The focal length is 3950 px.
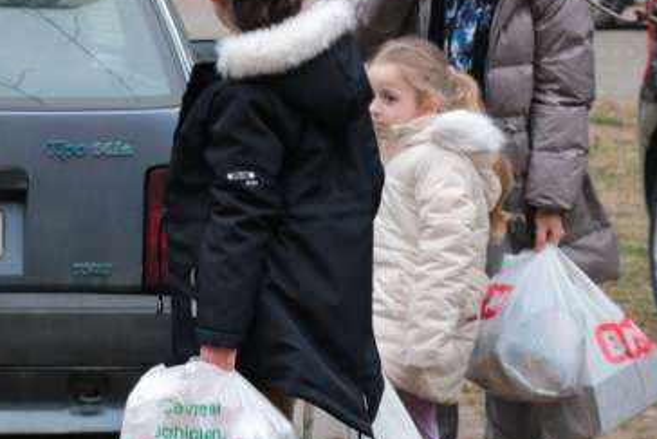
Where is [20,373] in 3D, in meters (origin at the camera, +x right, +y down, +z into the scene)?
(-0.74, 0.37, 9.54)

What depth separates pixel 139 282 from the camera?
31.6 feet

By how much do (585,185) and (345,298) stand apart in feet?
8.32

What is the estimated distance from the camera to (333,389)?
757 centimetres

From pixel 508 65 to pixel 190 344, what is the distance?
2.38m

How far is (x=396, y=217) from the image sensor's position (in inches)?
362

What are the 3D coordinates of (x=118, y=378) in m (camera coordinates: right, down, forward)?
(-0.51, 0.39, 9.62)

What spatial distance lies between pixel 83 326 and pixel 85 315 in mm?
27

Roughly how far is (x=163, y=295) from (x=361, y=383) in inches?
77.7

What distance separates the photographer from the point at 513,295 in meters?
9.57

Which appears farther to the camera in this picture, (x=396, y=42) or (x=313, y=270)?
(x=396, y=42)

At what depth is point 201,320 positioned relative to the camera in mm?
7345

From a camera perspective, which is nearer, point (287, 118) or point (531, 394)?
point (287, 118)

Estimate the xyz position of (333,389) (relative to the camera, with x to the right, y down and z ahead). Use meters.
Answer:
(0.01, 0.33, 7.57)

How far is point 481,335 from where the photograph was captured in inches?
377

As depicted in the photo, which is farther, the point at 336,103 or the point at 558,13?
the point at 558,13

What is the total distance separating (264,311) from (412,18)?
2.73 m

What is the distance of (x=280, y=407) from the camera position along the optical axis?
781 cm

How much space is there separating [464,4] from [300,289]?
8.44ft

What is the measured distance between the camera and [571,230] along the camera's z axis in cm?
1011

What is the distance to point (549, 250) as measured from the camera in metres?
9.70
